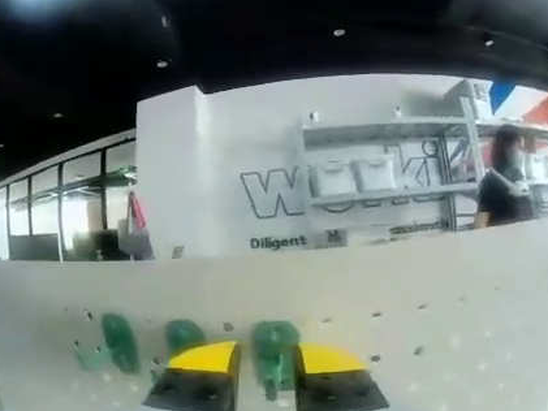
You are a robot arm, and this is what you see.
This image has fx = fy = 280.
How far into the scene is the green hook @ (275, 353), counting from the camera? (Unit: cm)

12.4 centimetres

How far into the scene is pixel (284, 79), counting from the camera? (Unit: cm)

269.0 centimetres

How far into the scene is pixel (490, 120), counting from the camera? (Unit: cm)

184.7 centimetres

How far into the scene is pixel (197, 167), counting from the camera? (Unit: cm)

252.2 centimetres

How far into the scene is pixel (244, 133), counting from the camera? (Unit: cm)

269.1 centimetres

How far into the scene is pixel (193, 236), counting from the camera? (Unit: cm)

248.7 centimetres

